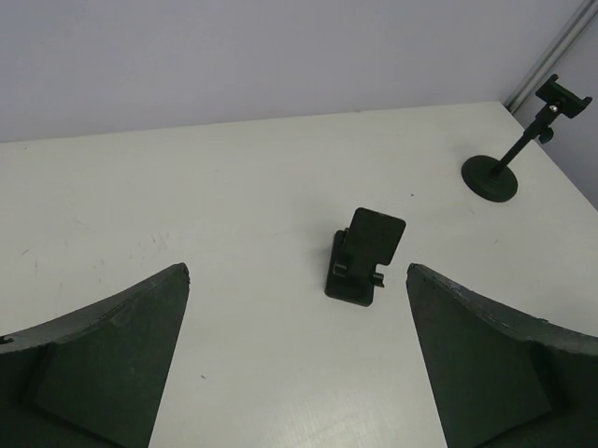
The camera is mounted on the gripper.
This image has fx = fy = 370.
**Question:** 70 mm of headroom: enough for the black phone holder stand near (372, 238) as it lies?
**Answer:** No.

